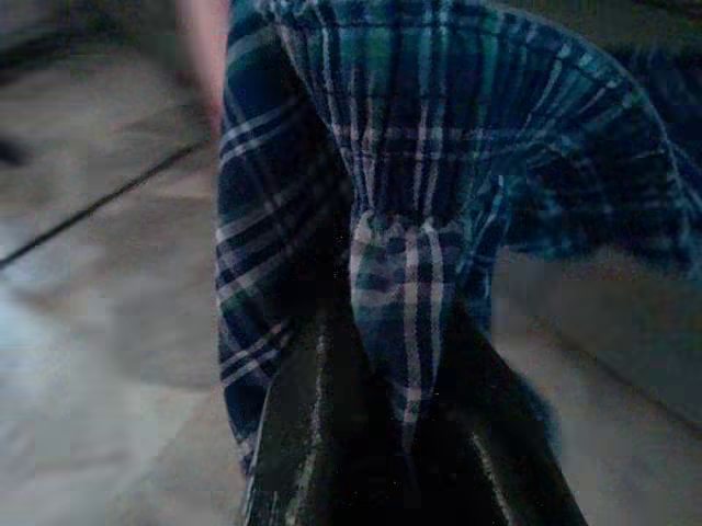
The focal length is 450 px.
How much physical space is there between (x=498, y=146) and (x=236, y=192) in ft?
0.16

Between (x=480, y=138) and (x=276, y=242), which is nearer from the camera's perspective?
(x=480, y=138)

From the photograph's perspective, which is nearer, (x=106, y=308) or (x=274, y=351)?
(x=274, y=351)

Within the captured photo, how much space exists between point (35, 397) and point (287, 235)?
940 mm

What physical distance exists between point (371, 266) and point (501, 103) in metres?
0.03

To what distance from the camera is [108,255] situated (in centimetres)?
93.0

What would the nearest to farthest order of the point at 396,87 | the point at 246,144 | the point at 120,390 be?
the point at 396,87 < the point at 246,144 < the point at 120,390

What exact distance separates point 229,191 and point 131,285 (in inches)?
36.00

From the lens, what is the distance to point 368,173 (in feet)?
0.20

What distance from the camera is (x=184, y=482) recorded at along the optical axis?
70.7 cm

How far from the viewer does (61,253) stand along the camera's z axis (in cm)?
93.7

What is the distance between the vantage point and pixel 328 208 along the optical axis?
0.09 meters

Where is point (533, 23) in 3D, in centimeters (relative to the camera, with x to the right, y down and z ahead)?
(2.4, -3.2, 5.9)

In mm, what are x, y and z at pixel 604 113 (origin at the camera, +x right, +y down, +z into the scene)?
(42, -25, 73)

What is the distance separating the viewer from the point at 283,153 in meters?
0.08

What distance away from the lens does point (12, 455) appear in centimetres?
74.9

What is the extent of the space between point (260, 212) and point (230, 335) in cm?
2.7

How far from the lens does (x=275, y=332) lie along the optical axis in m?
0.09

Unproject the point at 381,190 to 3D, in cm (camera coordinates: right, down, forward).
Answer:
(0.4, -1.0, 6.2)

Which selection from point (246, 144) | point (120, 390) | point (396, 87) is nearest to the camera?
point (396, 87)

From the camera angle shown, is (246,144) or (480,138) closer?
(480,138)

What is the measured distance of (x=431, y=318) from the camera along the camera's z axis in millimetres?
58
